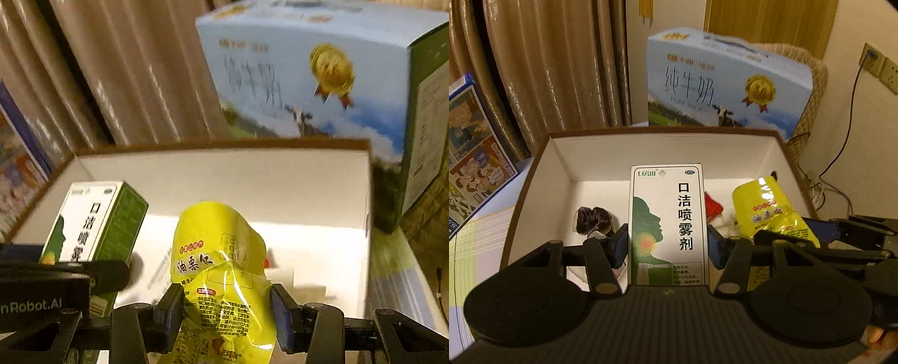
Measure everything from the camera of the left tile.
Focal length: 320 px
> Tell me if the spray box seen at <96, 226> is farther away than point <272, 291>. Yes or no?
yes
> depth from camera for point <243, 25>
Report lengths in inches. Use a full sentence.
Point <243, 25> appears at a camera distance of 12.2 in.
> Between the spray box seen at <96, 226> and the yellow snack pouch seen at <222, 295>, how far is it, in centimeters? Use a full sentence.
A straight line from the yellow snack pouch seen at <222, 295> to the spray box seen at <96, 226> would be 9.9 cm long.
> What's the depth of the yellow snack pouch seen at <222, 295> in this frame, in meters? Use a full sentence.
The distance from the camera to the yellow snack pouch seen at <222, 295> is 0.124 m.
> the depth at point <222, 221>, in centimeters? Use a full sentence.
From the viewpoint of this photo, point <222, 221> is 14.5 cm away.
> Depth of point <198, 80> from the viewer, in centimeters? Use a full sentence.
Point <198, 80> has a depth from the camera of 138.7 cm.
